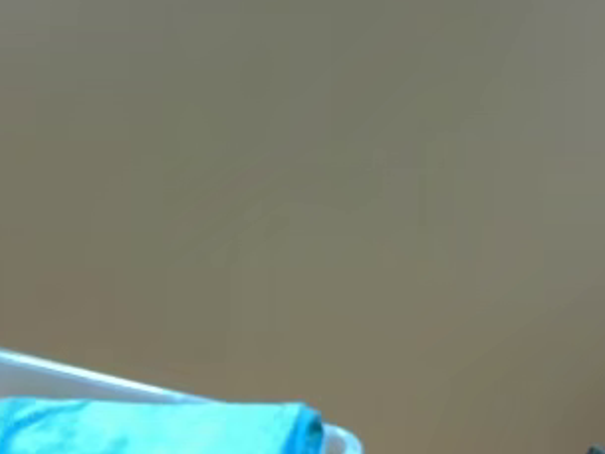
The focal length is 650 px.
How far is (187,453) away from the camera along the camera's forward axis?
40.5 cm

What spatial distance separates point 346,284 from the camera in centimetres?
64.0

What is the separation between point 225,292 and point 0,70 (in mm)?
336

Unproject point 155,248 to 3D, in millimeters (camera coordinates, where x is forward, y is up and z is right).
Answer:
(678, -23, -156)

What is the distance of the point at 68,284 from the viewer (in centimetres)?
71.2

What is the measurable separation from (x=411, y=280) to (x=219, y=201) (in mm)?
206

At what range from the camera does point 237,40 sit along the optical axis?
611 millimetres

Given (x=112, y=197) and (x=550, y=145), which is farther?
(x=112, y=197)

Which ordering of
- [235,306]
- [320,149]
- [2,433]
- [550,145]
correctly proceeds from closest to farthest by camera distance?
[2,433] < [550,145] < [320,149] < [235,306]

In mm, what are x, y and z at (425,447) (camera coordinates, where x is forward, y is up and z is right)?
(657, -226, 126)

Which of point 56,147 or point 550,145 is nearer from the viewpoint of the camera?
point 550,145

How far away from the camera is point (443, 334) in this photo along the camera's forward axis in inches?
24.79

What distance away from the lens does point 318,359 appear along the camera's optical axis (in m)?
0.663

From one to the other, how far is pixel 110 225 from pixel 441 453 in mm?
420

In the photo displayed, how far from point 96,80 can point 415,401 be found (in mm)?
460

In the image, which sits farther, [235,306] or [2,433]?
[235,306]

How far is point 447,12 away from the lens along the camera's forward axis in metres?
0.564

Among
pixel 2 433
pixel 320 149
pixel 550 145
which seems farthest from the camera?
pixel 320 149

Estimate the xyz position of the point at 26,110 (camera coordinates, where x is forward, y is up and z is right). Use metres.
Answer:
(0.679, 0.125, -0.294)

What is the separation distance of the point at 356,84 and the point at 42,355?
0.474 meters

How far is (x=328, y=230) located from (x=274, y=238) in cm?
5.5

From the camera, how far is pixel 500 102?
0.572m

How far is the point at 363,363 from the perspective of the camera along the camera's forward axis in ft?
2.144
